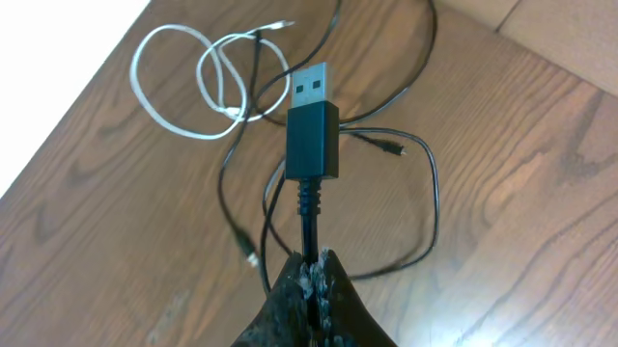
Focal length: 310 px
**The spot at pixel x=403, y=68 — depth?**
About 37.3 cm from the camera.

**What is the range offset of the spot at pixel x=154, y=40 behind the spot at pixel x=328, y=208?**
Just about 7.7 cm.

**Give the depth of the spot at pixel x=415, y=164 relative to the camera.**
Roughly 35.5 cm from the viewpoint.

**What's the distance from my viewpoint to the spot at pixel x=184, y=219?**
About 39.8 cm.

**Give me the depth of the spot at pixel x=174, y=67.**
Maybe 43.1 cm.

**How far does the spot at pixel x=361, y=65 lie from the point of view of this shot?**
Around 38.2 cm.

